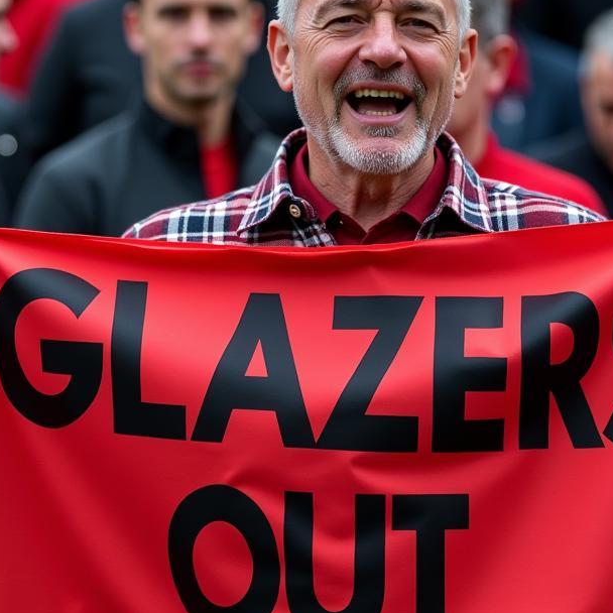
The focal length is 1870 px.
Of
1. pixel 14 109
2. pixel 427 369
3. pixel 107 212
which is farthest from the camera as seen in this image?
pixel 14 109

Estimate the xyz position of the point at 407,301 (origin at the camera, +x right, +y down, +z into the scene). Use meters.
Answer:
(0.17, -0.01, 3.19)

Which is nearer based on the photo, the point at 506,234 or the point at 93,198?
the point at 506,234

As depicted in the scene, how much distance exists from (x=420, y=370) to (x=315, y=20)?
2.10 ft

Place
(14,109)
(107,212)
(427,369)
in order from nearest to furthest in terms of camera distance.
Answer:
(427,369) → (107,212) → (14,109)

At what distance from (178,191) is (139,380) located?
5.88 feet

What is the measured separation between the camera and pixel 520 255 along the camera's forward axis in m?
3.20

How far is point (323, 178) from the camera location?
331cm

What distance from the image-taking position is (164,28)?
17.3 feet

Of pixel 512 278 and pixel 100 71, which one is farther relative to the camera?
pixel 100 71

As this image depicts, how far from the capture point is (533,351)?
3143mm

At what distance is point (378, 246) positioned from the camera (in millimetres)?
3182

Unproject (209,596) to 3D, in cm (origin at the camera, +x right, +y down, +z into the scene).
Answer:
(-16, 49, 315)

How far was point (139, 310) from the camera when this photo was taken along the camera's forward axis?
3.29 meters

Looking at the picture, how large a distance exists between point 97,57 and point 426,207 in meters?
3.49

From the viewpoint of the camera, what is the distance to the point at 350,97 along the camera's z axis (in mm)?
3214

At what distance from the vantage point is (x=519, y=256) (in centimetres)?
320

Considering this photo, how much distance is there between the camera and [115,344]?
3.27m

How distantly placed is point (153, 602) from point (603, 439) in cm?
81

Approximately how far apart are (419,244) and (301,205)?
0.79ft

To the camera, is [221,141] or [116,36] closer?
[221,141]

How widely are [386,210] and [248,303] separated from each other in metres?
0.30

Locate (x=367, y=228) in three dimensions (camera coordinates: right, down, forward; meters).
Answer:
(0.11, -0.14, 3.30)
